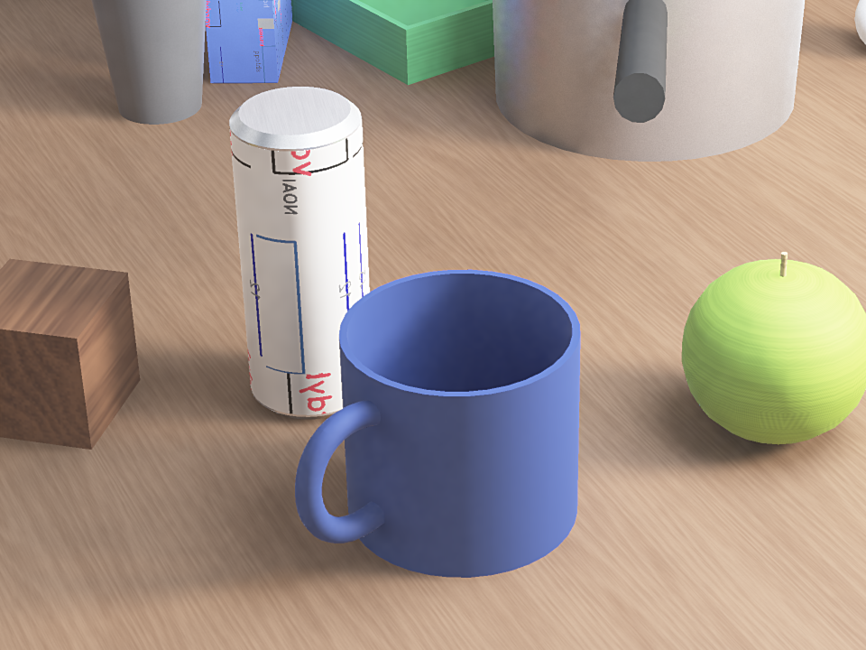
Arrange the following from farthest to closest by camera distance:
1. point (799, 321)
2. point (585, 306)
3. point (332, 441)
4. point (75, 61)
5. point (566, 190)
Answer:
point (75, 61) > point (566, 190) > point (585, 306) > point (799, 321) > point (332, 441)

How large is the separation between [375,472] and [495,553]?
55 mm

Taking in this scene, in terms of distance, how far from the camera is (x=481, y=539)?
2.537 ft

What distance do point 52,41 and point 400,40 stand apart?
0.723 ft

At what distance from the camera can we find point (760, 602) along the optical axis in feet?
2.51

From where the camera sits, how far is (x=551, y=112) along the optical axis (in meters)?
1.08

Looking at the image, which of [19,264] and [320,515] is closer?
[320,515]

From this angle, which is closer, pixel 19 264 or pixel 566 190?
pixel 19 264

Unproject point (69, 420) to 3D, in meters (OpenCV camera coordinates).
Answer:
(-0.151, 0.040, 0.855)

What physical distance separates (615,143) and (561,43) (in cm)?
6.0

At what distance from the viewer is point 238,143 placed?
816mm

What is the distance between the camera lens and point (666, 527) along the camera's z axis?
806 millimetres

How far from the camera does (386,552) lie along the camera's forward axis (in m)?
0.79

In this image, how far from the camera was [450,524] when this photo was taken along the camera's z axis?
2.523 ft

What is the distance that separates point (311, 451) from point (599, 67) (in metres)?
0.38

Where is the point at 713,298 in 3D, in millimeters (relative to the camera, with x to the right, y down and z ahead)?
(113, -11, 832)

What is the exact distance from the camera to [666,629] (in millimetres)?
753
